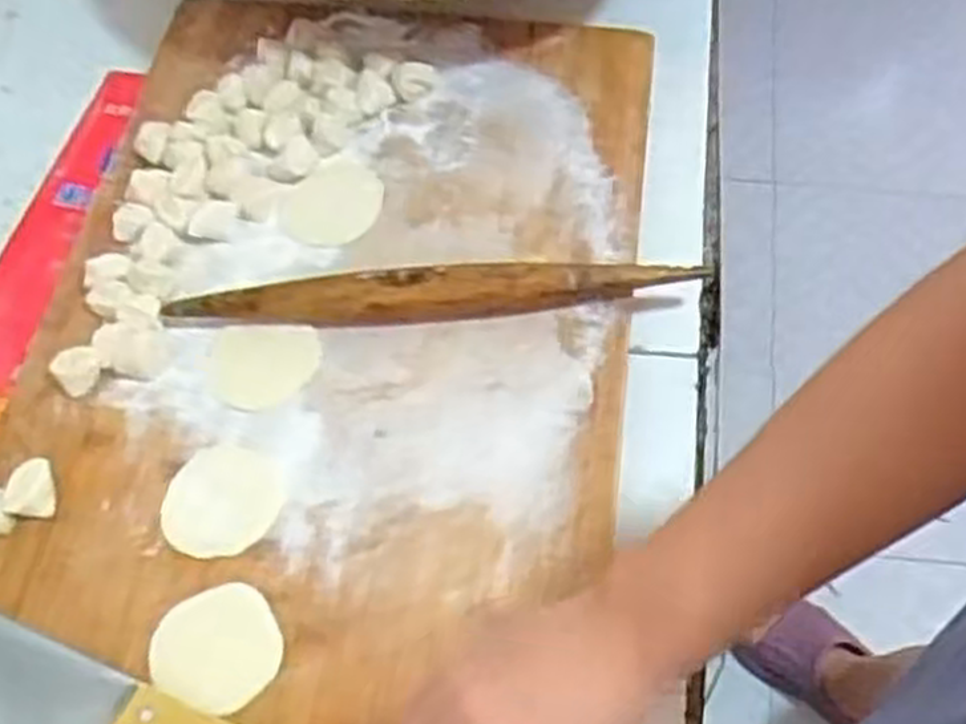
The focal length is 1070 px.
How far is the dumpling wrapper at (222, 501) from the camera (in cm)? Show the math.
Endpoints: (162, 501), (285, 501)
Real size ≈ 7.1 cm
Size in the image = 285 - 162 = 123 px
Depth = focal length * real size / size in the image = 1070 * 7.1 / 123 = 61.8 cm
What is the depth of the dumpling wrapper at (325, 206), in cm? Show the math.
Endpoints: (278, 207), (382, 207)
Real size ≈ 7.1 cm
Size in the image = 382 - 278 = 104 px
Depth = focal length * real size / size in the image = 1070 * 7.1 / 104 = 73.0 cm
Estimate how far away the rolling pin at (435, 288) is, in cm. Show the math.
Endpoints: (159, 313), (712, 270)
Real size ≈ 35.4 cm
Size in the image = sqrt((712 - 159)^2 + (313 - 270)^2) = 555 px
Depth = focal length * real size / size in the image = 1070 * 35.4 / 555 = 68.2 cm
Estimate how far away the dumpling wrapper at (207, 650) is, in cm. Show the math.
Endpoints: (148, 650), (284, 650)
Real size ≈ 7.2 cm
Size in the image = 284 - 148 = 136 px
Depth = focal length * real size / size in the image = 1070 * 7.2 / 136 = 56.6 cm
